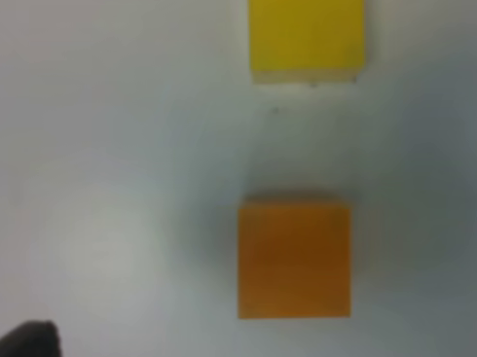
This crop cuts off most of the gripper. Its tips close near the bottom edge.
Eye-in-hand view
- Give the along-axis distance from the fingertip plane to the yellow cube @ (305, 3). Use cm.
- 10.6 cm
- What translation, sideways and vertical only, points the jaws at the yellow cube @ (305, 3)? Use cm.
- right 0.9 cm, up 5.6 cm
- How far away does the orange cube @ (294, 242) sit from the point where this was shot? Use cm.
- 19.9 cm
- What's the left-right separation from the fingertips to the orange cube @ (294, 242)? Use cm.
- right 0.5 cm
